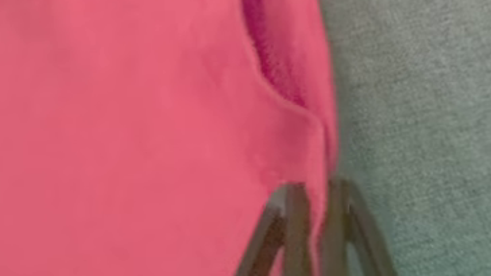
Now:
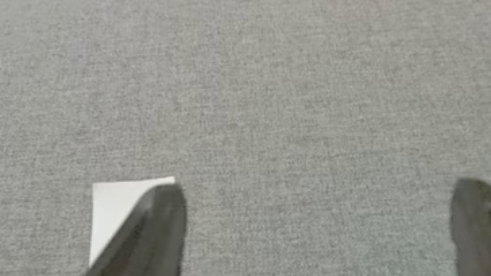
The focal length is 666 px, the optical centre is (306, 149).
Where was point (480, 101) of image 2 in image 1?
out of view
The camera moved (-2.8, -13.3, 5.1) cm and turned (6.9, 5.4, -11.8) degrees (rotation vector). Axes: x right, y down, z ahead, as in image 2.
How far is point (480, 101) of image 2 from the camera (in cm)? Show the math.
Match in image 1: out of view, so can't triangulate
Depth by eye: about 23.4 cm
